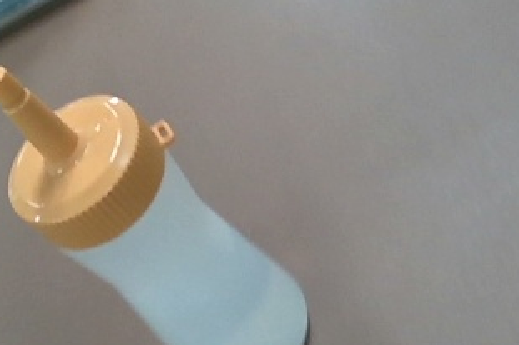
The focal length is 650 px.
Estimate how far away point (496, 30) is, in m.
0.353
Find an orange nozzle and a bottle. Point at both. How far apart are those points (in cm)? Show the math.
Orange nozzle: at (49, 134), depth ≈ 20.4 cm
Bottle: at (97, 182), depth ≈ 19.9 cm
Difference across the image ≈ 2.2 cm
Depth difference = 20.4 - 19.9 = 0.5 cm
Distance = sqrt(difference across the image^2 + depth difference^2) = sqrt(2.2^2 + 0.5^2) = 2.3 cm
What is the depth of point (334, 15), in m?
0.419
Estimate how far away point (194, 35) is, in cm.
47.5
